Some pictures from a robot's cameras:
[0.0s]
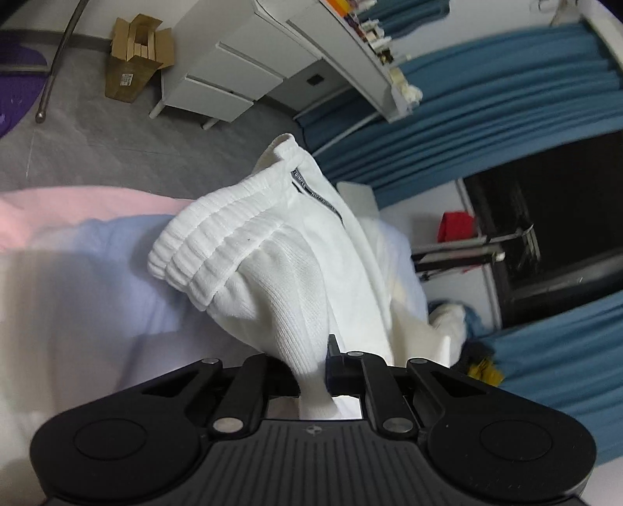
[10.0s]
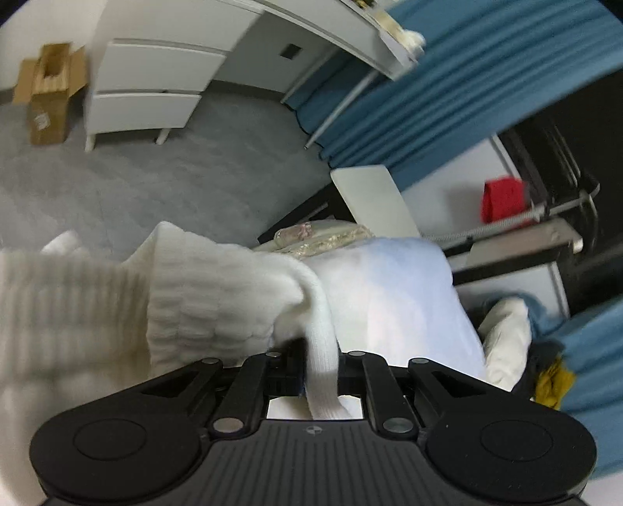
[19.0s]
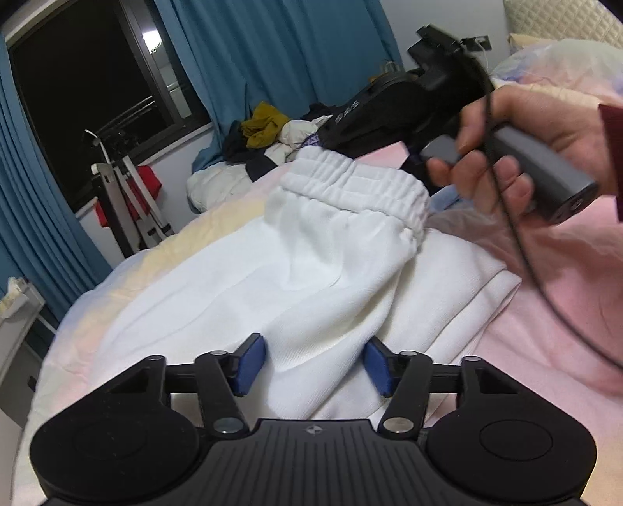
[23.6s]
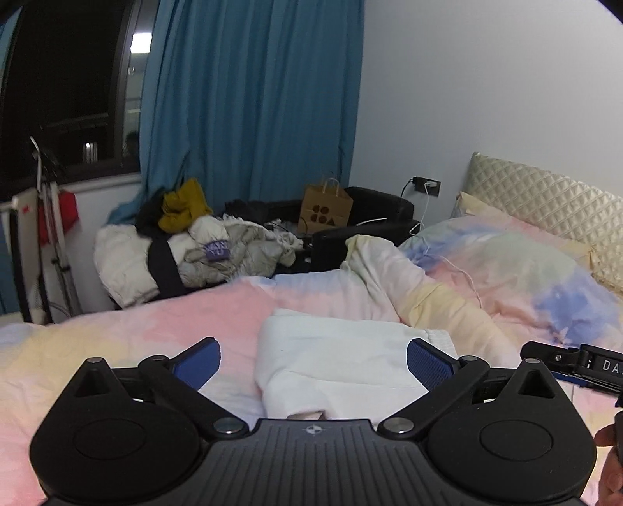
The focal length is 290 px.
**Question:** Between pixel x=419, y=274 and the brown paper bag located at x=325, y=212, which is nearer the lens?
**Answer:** pixel x=419, y=274

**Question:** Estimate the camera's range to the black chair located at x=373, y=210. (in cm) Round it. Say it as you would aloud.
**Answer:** one hundred seventy-seven centimetres

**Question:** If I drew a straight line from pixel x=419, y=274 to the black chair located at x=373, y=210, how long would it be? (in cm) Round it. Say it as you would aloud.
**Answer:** one hundred eight centimetres

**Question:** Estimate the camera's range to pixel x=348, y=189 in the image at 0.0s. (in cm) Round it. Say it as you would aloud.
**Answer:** one hundred thirty-three centimetres

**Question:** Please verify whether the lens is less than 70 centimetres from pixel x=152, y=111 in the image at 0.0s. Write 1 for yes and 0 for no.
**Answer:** 0

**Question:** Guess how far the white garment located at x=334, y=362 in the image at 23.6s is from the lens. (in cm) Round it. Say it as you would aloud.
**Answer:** forty-six centimetres

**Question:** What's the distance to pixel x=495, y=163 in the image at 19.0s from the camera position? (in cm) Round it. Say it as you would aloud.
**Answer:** fourteen centimetres

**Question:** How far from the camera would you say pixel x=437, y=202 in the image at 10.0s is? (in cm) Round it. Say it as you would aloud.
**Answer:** one hundred fifty-two centimetres

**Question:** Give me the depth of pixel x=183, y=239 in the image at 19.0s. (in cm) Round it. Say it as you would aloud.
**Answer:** fifty-two centimetres

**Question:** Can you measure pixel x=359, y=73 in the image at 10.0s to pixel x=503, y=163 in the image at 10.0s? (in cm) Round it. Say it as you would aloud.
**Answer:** one hundred centimetres

